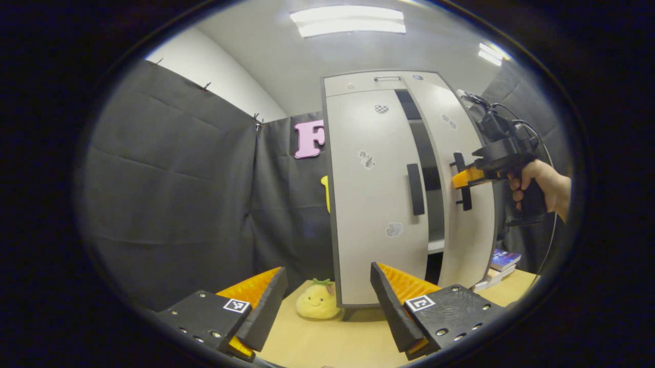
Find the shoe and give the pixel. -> No shoe in view, so I can't say.
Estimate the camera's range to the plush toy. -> Close to 51.1 centimeters.
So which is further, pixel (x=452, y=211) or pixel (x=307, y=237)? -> Pixel (x=307, y=237) is the more distant one.
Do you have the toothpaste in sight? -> no
